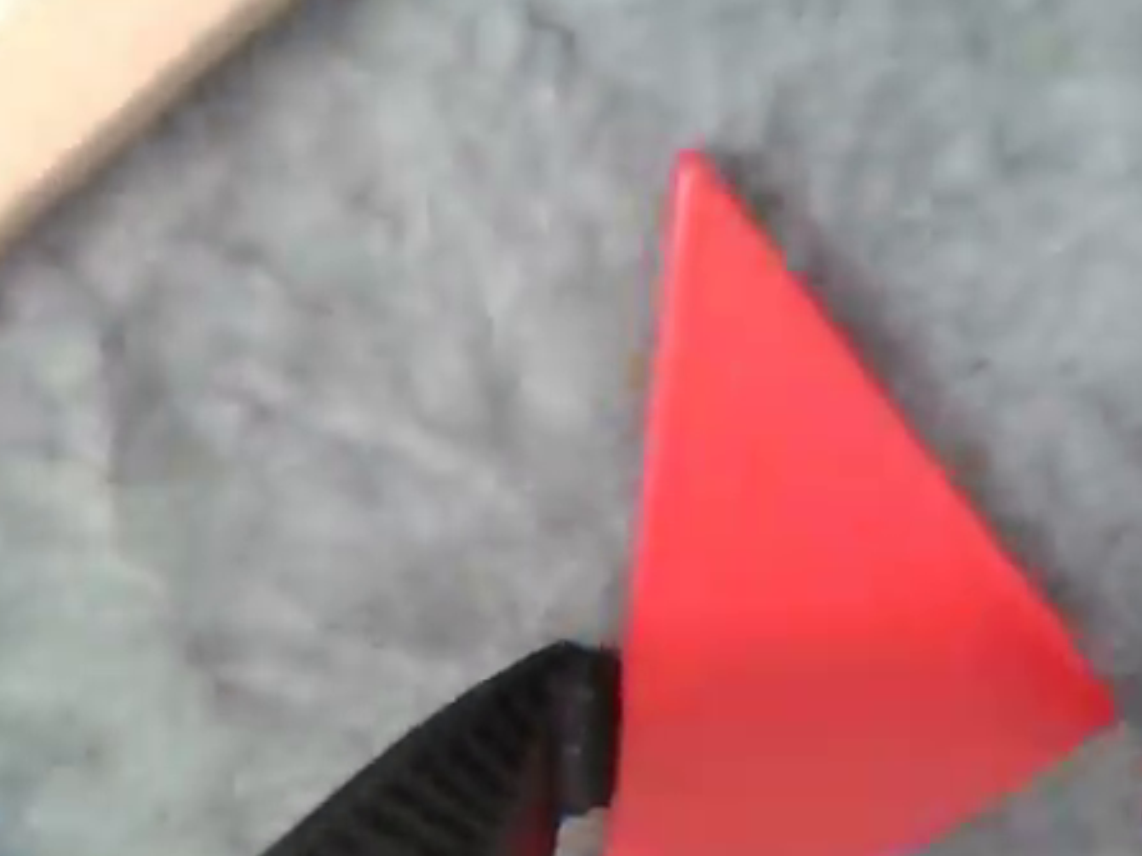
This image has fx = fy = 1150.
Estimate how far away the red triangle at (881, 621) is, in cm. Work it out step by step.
Real span ≈ 4.2 cm
Opposite edges: (635, 596), (1069, 641)
Apparent span = √((1069 − 635)² + (641 − 596)²) = 436 px
Depth = focal length × real span ÷ apparent span = 1150 × 4.2 ÷ 436 = 11.1 cm
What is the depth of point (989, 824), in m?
0.12
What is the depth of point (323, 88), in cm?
8.8
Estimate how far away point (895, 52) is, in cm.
9.0
